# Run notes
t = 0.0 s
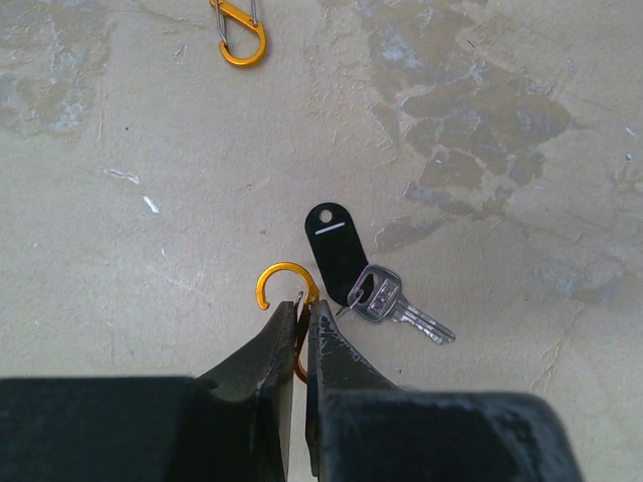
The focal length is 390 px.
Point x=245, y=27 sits 0.19 m from the camera.
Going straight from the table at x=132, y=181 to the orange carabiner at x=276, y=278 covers 0.08 m.
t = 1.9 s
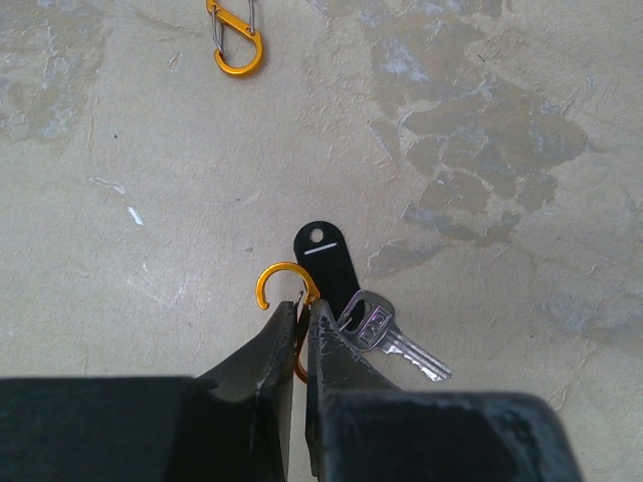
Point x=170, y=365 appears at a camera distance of 0.17 m.
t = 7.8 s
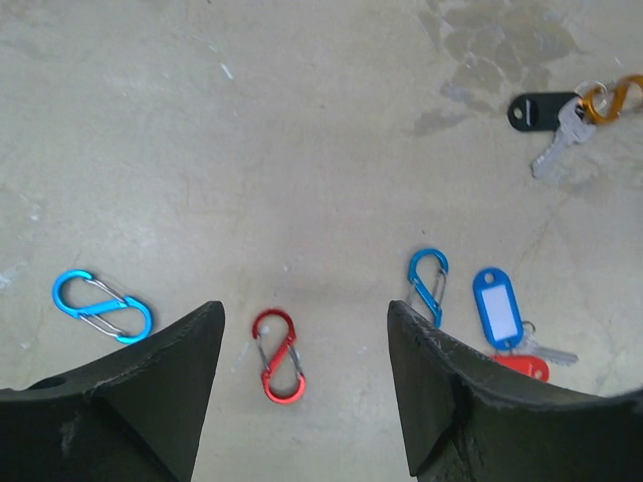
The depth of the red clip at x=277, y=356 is 0.21 m.
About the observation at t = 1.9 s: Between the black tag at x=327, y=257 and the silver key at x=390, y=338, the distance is 0.04 m.
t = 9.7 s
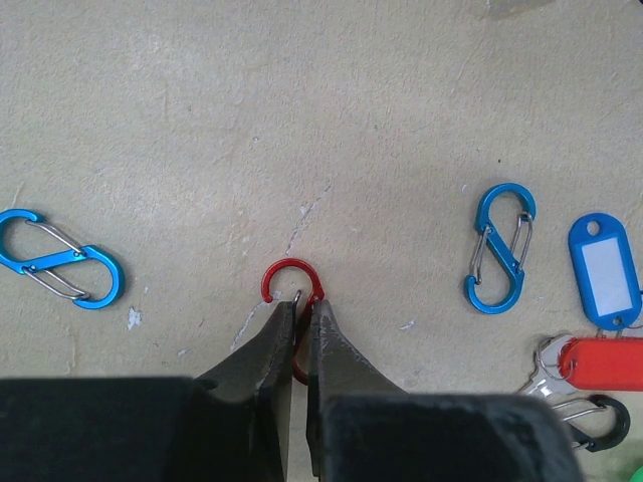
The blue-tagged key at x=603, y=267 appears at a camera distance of 0.16 m.
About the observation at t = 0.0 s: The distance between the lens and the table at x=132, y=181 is 0.18 m.
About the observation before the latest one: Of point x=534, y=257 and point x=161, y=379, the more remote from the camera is point x=534, y=257.
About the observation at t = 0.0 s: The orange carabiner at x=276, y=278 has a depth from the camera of 0.18 m.
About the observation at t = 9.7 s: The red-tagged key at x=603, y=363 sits 0.16 m from the camera.
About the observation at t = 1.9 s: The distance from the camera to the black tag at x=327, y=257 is 0.17 m.
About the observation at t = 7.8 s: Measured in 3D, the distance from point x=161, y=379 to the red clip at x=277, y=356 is 0.12 m.
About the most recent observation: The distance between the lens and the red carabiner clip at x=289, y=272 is 0.15 m.
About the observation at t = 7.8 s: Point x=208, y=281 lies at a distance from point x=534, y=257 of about 0.19 m.
